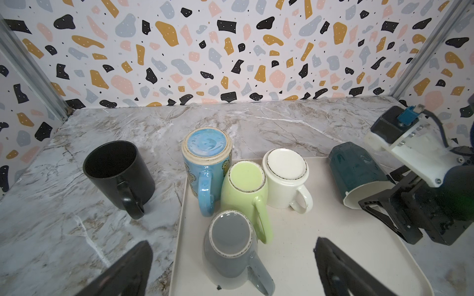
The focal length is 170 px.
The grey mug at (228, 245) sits 10.1 cm from the gripper's fingertips.
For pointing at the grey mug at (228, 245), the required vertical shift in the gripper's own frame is down.
